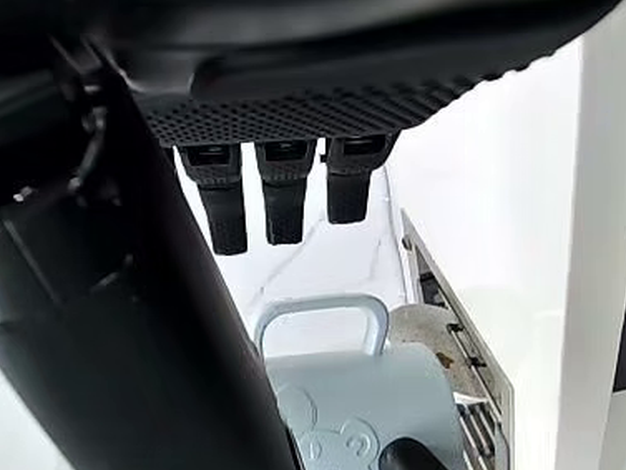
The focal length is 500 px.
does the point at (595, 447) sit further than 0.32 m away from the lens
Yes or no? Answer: yes
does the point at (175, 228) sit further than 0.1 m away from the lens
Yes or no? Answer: no
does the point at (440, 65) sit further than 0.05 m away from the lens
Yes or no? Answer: yes
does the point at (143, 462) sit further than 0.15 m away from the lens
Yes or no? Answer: no
